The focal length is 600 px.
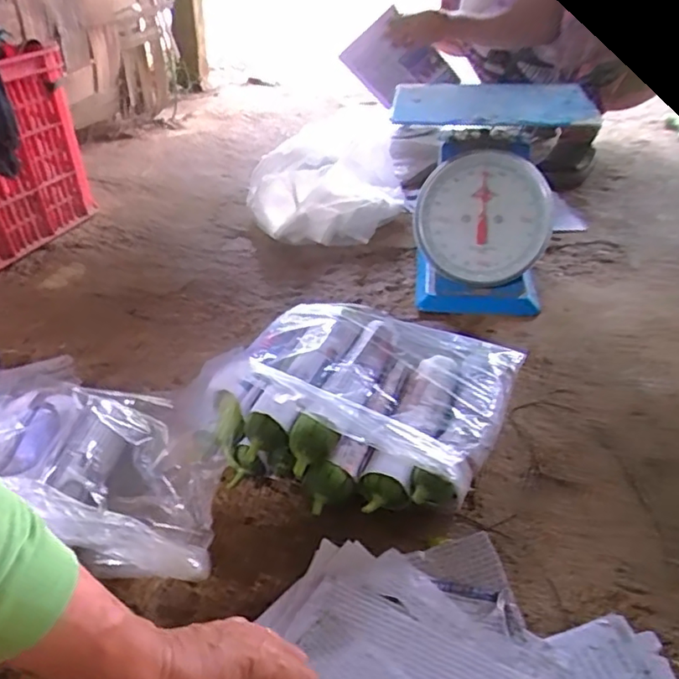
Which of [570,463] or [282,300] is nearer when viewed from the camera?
[570,463]

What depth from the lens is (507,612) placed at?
21.24 inches

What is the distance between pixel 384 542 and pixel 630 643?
0.762ft

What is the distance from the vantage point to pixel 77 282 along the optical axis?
1.121 metres

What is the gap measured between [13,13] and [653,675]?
68.19 inches

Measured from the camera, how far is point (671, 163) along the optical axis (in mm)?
1380

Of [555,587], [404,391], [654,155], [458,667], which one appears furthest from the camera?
[654,155]

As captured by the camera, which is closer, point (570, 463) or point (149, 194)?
point (570, 463)

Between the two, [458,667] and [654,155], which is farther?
[654,155]

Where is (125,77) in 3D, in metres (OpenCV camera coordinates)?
(-0.646, -0.791, 1.816)

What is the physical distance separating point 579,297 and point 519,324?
146 millimetres

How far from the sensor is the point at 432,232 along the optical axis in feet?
3.100

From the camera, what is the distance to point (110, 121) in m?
1.875

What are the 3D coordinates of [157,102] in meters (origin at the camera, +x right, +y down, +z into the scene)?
(-0.609, -0.791, 2.011)

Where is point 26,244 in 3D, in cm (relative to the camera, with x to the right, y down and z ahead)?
(-63.3, -19.2, 121.7)

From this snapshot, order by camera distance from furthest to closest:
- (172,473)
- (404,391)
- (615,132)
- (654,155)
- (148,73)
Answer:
(148,73)
(615,132)
(654,155)
(404,391)
(172,473)

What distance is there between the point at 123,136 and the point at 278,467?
5.287 ft

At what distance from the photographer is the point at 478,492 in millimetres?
650

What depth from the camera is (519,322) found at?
0.902 m

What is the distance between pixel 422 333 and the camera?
2.556 ft

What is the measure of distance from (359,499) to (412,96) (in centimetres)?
68.0

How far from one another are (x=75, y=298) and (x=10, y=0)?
0.853m

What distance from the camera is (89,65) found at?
165.6 cm
